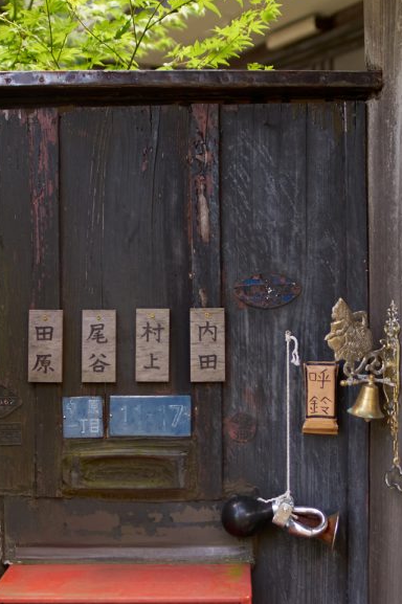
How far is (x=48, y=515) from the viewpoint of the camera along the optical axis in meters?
2.58

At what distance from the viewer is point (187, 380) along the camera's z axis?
2.61 meters

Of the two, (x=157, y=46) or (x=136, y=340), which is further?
(x=157, y=46)

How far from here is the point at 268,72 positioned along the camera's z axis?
2.63m

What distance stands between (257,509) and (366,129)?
1.03 metres

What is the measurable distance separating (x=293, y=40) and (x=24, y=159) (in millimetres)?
4529

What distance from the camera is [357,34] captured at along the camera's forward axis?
6288mm

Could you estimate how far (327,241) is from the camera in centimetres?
266

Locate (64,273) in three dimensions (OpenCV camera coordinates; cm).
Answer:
(-36, -7, 261)

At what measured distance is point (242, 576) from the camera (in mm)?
2492

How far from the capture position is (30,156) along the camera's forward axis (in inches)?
103

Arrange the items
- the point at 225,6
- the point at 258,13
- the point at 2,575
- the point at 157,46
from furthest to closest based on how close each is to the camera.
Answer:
1. the point at 225,6
2. the point at 157,46
3. the point at 258,13
4. the point at 2,575

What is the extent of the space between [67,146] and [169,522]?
3.34ft

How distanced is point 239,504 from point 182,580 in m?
0.25

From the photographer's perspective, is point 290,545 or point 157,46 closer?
point 290,545

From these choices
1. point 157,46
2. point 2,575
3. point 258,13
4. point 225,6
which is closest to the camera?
point 2,575

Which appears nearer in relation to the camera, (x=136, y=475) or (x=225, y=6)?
(x=136, y=475)

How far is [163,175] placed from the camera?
2.63 meters

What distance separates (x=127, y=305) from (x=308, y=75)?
75 cm

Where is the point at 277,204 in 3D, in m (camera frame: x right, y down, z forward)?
(0.20, -0.25, 2.65)

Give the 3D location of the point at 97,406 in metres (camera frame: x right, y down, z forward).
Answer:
(-0.27, 0.27, 2.57)

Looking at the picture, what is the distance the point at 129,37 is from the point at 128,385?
1809 millimetres

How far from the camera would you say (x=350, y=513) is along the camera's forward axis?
265 cm
